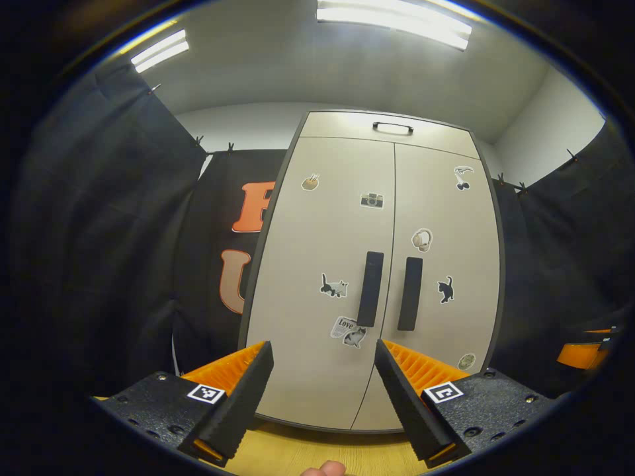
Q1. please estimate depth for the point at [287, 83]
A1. 159.6 centimeters

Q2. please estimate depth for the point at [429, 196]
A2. 40.5 centimeters

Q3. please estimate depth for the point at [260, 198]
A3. 96.6 centimeters

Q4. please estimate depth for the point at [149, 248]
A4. 64.7 centimeters

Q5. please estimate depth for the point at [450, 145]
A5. 44.6 centimeters

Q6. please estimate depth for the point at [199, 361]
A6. 69.6 centimeters

